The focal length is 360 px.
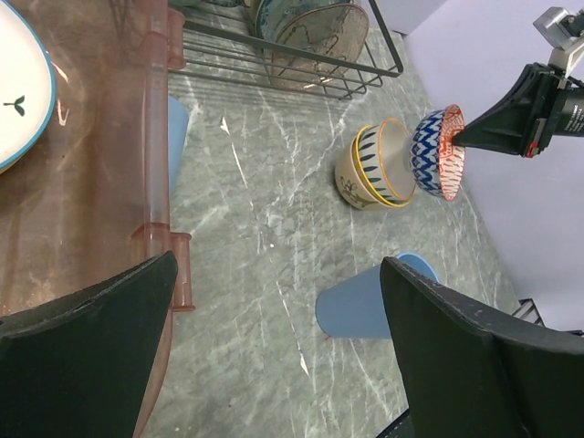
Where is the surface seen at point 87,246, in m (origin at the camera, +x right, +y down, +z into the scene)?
(-0.179, 0.022, 0.312)

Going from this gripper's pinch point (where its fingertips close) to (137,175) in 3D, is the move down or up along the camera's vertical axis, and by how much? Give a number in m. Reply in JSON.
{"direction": "up", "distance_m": 0.045}

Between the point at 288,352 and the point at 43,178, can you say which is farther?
the point at 288,352

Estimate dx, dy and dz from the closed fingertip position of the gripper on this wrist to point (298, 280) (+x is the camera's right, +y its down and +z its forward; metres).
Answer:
(0.016, 0.054, 0.286)

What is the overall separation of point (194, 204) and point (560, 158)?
740 millimetres

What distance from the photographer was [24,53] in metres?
0.283

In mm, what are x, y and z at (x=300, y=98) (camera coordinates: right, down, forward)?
(16, -193, 560)

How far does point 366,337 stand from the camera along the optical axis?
38.7 centimetres

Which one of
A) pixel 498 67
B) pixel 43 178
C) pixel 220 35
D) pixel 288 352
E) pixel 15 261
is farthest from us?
pixel 498 67

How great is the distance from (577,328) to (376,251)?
552 millimetres

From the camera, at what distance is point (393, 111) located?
0.725 metres

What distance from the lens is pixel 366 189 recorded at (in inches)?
18.58

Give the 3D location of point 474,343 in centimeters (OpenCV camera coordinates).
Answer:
(3.7, 2.5, 7.2)

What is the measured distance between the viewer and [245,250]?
0.406 meters

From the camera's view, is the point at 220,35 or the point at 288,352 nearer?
the point at 220,35

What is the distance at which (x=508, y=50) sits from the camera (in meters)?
0.755

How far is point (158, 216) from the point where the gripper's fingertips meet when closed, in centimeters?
8.0

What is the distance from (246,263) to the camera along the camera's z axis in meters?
0.401

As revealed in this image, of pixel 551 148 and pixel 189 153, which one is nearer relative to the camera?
pixel 189 153

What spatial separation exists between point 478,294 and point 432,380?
67.3 centimetres

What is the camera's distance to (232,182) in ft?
1.403

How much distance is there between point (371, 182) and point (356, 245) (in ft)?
0.334

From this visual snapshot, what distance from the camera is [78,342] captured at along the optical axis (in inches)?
3.29

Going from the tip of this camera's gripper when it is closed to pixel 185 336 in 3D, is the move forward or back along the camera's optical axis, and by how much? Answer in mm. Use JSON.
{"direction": "forward", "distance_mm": 186}

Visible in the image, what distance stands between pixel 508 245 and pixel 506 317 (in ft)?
2.745

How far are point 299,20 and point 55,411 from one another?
49.2 centimetres

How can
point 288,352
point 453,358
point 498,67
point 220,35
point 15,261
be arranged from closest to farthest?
1. point 453,358
2. point 15,261
3. point 220,35
4. point 288,352
5. point 498,67
